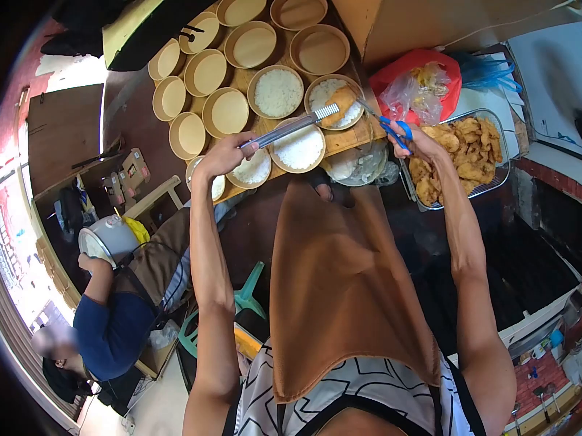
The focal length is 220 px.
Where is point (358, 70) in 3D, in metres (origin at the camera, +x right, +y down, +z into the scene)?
(0.155, -0.378, 0.456)

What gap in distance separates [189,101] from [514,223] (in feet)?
6.933

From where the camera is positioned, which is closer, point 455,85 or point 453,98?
point 455,85

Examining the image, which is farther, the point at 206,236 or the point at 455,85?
the point at 455,85

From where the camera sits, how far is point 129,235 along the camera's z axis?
40.23 inches

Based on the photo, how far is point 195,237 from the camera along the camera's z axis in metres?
0.373

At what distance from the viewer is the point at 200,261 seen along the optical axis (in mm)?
369

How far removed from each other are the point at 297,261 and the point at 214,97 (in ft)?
1.636

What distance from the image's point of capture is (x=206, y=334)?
0.947ft

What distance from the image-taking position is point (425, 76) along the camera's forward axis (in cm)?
43.7

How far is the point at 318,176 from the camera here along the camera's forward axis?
49.90 inches

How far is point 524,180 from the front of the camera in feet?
2.857

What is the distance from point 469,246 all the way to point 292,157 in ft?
1.572

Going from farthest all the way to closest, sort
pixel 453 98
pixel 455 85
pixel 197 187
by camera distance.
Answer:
pixel 453 98, pixel 455 85, pixel 197 187

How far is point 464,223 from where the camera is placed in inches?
13.01

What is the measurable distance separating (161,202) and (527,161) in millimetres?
2833

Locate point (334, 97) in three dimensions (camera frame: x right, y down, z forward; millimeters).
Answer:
(91, -279, 454)

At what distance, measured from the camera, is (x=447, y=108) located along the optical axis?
0.498 m

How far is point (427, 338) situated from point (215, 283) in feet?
1.156

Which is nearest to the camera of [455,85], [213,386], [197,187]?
[213,386]

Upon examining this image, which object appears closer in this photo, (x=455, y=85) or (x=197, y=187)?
(x=197, y=187)

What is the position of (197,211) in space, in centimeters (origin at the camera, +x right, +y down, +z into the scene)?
(-16.5, -1.2, 37.0)

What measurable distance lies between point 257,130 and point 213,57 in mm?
267
